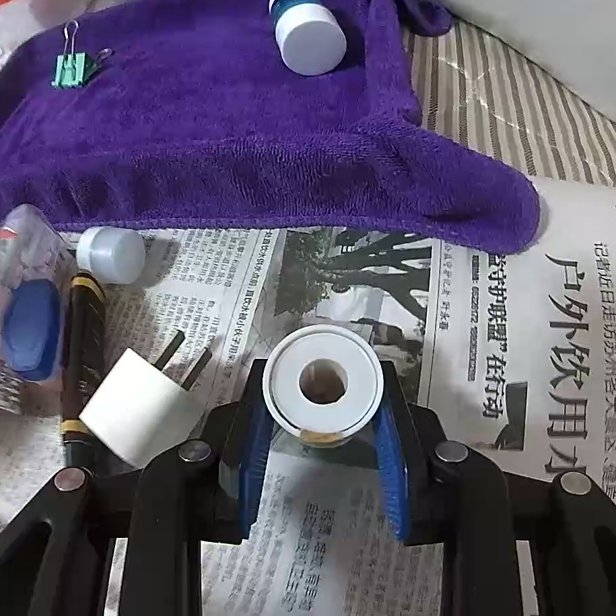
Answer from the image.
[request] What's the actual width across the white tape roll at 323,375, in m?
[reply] About 0.029 meters.
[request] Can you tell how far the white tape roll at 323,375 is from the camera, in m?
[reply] About 0.102 meters.
